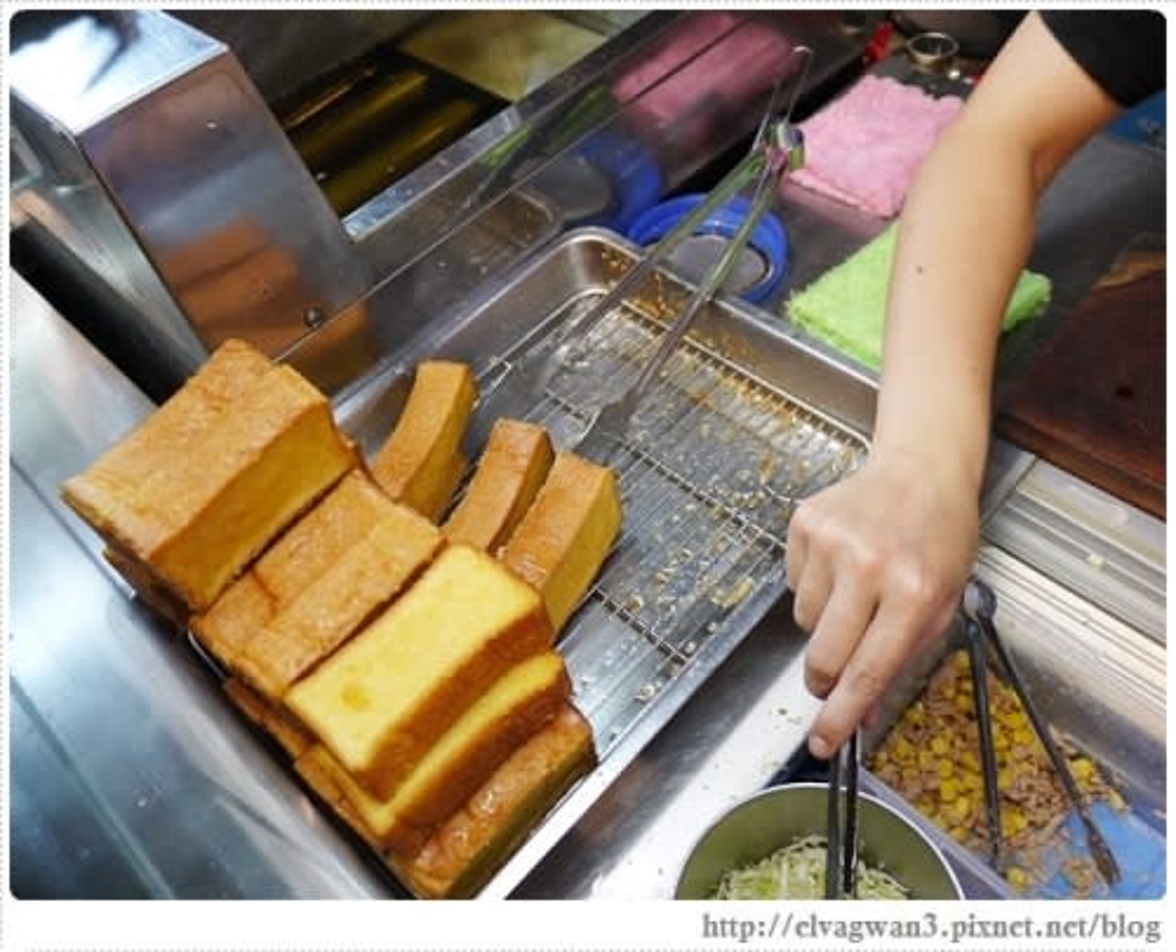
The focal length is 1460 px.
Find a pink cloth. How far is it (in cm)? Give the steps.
Pixel: (873, 142)
Endpoints: (805, 186), (958, 97)
Size in pixels = √((958 − 805)² + (186 − 97)²) = 177 px
Actual size ≈ 13.8 cm
Distance from the camera = focal length × actual size / size in pixels = 1460 × 13.8 / 177 = 113.8 cm
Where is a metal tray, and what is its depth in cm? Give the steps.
Pixel: (666, 478)
Endpoints: (619, 238), (652, 736)
Size in pixels = √((652 − 619)² + (736 − 238)²) = 499 px
Actual size ≈ 33.1 cm
Distance from the camera = focal length × actual size / size in pixels = 1460 × 33.1 / 499 = 96.8 cm
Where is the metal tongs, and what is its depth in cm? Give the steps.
Pixel: (751, 170)
Endpoints: (568, 447), (807, 48)
Size in pixels = √((807 − 568)² + (447 − 48)²) = 465 px
Actual size ≈ 33.5 cm
Distance from the camera = focal length × actual size / size in pixels = 1460 × 33.5 / 465 = 105.2 cm
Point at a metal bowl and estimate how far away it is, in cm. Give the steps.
Pixel: (805, 821)
Endpoints: (702, 837), (941, 854)
Size in pixels = √((941 − 702)² + (854 − 837)²) = 240 px
Actual size ≈ 12.6 cm
Distance from the camera = focal length × actual size / size in pixels = 1460 × 12.6 / 240 = 76.7 cm
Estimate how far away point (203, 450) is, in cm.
82.4
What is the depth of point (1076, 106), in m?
0.90
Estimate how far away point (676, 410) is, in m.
1.00
